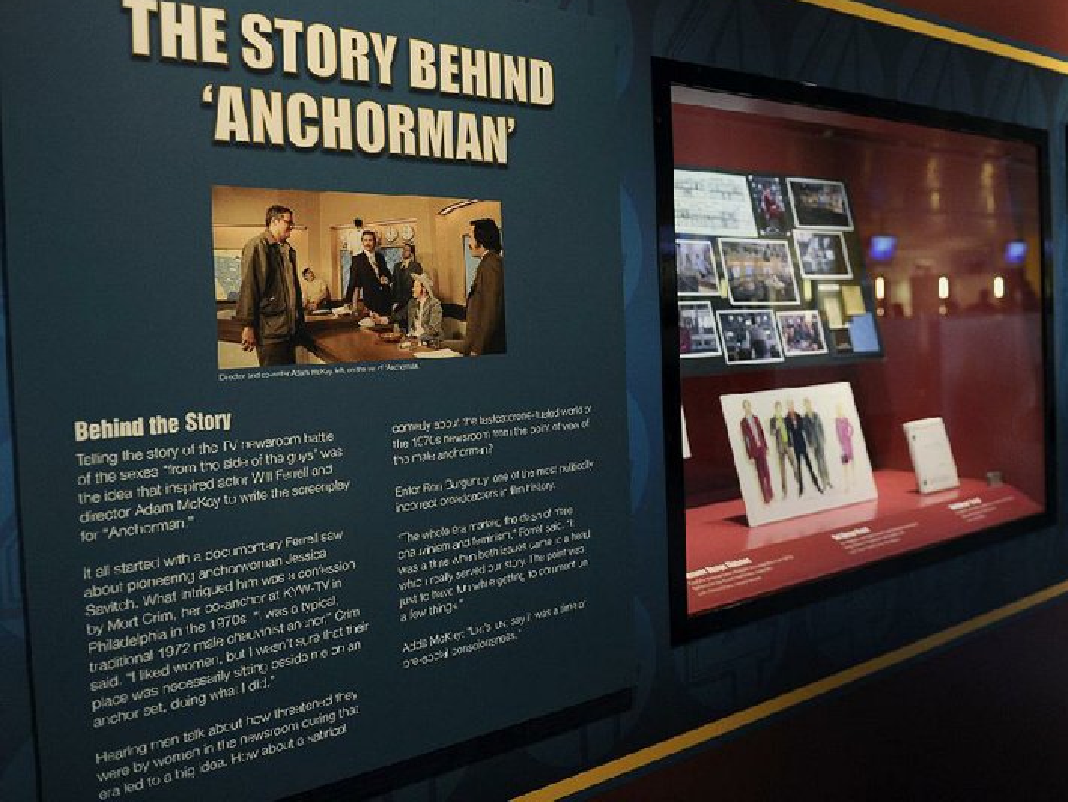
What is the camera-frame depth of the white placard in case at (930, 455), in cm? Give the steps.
Edge pixels: (922, 418), (940, 492)
True size across the line of sight ≈ 22.2 cm
Size in pixels = √((940 - 922)² + (492 - 418)²) = 76 px
Focal length ≈ 1050 px
Distance from the camera = focal length × true size / size in pixels = 1050 × 22.2 / 76 = 306.7 cm
